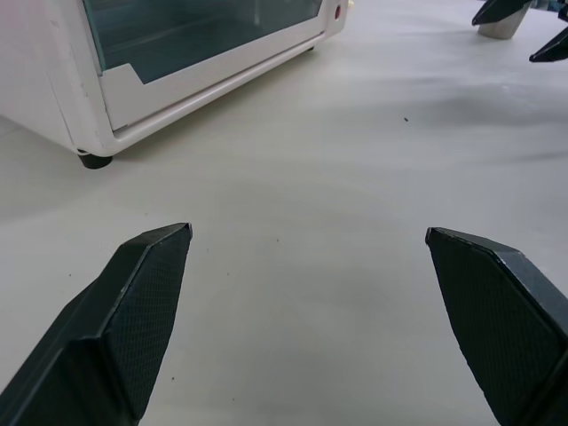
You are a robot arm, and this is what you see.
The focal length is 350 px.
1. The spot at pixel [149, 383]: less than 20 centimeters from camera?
yes
